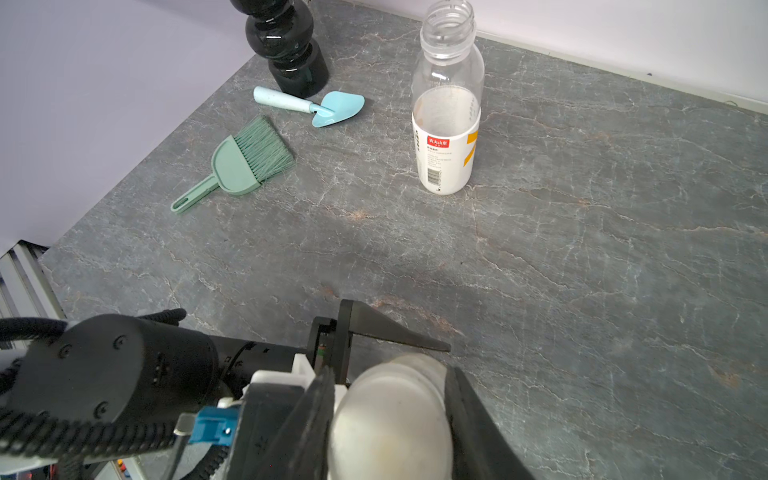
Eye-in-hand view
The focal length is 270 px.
how much the gripper must go left-right, up-down and front-back for touching the green hand brush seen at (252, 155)? No need to be exact. That's 214 millimetres to the left, 1 millimetre up and 365 millimetres forward.
